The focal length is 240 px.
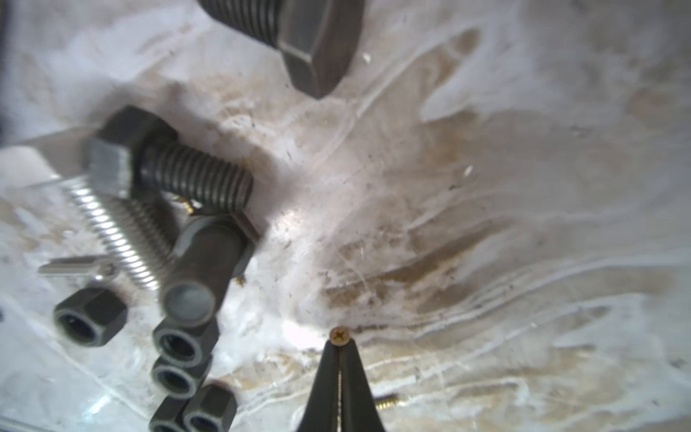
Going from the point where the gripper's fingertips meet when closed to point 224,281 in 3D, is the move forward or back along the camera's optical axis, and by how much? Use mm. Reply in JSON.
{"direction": "back", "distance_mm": 34}

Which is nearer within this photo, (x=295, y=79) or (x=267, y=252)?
(x=295, y=79)

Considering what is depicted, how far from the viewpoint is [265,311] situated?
3.92 inches

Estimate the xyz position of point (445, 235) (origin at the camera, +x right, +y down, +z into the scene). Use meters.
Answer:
(0.034, 0.006, 0.078)

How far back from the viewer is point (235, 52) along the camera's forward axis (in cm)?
6.5

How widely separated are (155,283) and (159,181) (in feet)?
0.13

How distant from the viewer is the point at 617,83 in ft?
0.19

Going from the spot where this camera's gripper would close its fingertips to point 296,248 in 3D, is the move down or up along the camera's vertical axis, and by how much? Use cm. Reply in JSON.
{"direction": "up", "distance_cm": 3.9}

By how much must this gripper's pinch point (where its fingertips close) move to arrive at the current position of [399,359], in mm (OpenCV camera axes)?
(26, 6, 7)

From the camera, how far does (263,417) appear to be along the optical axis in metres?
0.13

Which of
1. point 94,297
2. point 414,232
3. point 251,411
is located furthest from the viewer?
point 251,411

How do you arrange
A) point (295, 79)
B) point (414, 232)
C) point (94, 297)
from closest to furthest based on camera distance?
point (295, 79) → point (414, 232) → point (94, 297)

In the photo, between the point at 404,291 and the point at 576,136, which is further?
the point at 404,291

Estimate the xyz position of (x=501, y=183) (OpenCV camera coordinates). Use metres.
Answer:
(0.047, -0.008, 0.070)

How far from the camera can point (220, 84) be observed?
2.68 inches

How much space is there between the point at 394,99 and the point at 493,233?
0.05 m

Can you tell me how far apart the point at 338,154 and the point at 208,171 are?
0.04 m

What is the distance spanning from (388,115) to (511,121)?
0.03m

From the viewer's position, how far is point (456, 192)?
7.2 cm

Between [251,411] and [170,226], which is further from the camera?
[251,411]

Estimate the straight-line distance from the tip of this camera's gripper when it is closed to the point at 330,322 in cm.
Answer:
1.1

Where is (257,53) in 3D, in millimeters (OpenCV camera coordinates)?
(-22, -40, 64)

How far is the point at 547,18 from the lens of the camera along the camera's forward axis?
0.06m

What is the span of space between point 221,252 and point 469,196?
2.85 inches

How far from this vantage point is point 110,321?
0.332 feet

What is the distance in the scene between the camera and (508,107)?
0.205 feet
